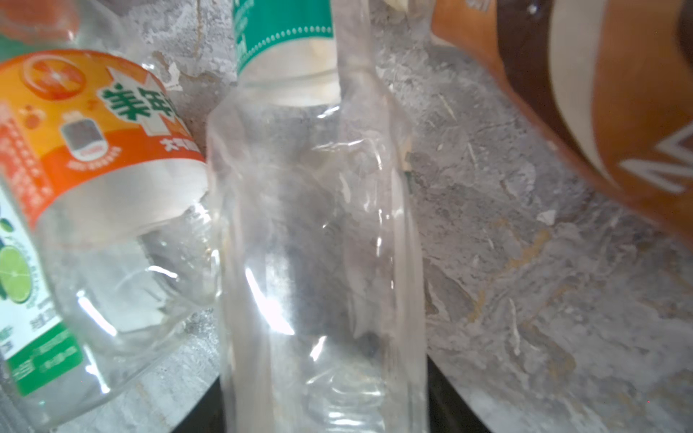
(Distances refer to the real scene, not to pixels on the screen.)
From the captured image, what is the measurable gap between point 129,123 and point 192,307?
9.4cm

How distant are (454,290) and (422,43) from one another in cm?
9.7

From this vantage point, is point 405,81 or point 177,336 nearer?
point 405,81

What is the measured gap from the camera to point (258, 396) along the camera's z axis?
7.5 centimetres

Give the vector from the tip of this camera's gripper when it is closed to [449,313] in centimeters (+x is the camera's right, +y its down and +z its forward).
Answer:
(5.3, -0.9, 1.0)

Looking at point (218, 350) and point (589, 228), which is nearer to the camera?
point (589, 228)

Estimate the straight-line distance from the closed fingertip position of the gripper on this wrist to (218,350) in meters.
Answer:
0.073

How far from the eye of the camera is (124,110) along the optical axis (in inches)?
2.96

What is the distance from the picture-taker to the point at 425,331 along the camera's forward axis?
4.19 inches

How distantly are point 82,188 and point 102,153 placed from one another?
0.034 feet

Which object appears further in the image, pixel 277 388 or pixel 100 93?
pixel 277 388

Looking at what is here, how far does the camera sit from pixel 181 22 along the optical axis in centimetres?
11.9

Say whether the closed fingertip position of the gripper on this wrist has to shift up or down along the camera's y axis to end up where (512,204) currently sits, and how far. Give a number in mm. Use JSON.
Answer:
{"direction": "up", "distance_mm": 53}

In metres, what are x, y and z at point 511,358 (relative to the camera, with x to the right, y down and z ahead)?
(0.076, 0.057, 0.101)

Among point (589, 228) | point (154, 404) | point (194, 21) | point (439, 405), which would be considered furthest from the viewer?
point (154, 404)

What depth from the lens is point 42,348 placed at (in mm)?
99

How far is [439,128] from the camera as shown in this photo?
0.326 ft

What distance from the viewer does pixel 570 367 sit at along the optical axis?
97mm

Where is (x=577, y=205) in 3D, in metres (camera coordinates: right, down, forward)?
(0.094, -0.002, 0.092)

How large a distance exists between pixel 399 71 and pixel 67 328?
0.545 feet

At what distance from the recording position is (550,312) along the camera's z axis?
0.097 meters

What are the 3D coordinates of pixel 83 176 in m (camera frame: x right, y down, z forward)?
(-0.069, -0.009, 0.068)

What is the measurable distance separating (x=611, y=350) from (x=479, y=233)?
63mm

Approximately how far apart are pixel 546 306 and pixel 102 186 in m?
0.160

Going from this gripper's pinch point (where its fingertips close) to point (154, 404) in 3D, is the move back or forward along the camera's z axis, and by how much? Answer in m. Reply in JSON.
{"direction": "forward", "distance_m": 0.051}

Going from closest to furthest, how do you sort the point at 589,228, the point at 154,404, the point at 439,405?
the point at 439,405 → the point at 589,228 → the point at 154,404

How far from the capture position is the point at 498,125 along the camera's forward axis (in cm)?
9.5
